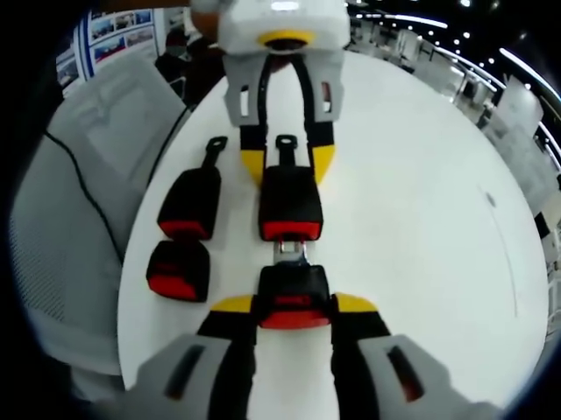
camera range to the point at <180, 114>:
278mm
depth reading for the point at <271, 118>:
270mm
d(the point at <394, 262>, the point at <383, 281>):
23mm
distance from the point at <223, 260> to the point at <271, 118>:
230mm
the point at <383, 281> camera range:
142mm
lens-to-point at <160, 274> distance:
112mm
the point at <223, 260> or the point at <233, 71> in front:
The point at <233, 71>
